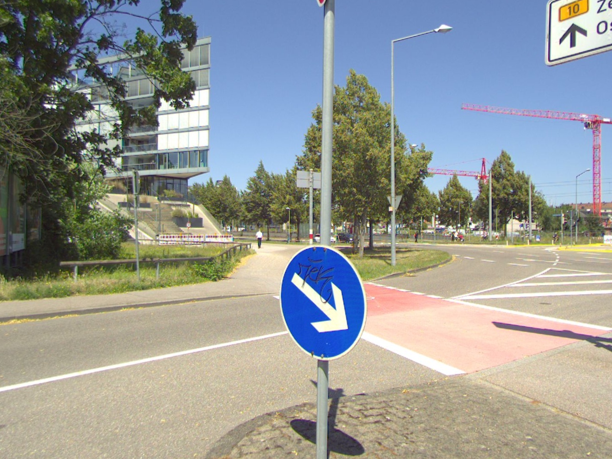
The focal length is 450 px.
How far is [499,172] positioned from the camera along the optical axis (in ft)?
260

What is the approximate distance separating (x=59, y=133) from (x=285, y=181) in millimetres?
53076

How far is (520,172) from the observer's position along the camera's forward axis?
7793cm

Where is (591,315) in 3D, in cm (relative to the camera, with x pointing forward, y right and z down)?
(793, 483, 139)

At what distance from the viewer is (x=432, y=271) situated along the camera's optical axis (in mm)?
16903

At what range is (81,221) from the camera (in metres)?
23.1

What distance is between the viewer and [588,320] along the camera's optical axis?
293 inches

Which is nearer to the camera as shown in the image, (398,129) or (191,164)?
(398,129)

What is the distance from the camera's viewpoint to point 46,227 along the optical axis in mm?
23102

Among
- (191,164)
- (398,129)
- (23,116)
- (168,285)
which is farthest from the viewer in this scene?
(191,164)

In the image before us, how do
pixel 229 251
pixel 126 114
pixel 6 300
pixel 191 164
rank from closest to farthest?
pixel 6 300
pixel 126 114
pixel 229 251
pixel 191 164

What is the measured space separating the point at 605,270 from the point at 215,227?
155ft

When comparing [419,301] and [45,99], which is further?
[45,99]

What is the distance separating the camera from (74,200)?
27.8 meters

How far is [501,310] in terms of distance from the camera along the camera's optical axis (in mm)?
8613

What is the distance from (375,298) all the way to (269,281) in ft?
13.0

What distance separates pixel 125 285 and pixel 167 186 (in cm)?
5664

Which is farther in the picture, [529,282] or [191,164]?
[191,164]

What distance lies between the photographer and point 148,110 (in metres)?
15.1

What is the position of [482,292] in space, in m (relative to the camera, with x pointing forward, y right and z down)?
(11.13, 4.25, 1.45)

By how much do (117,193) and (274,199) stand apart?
24.4 metres

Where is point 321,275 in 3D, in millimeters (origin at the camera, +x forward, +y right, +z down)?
(15089, 517, 1486)

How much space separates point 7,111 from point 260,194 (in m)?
61.4
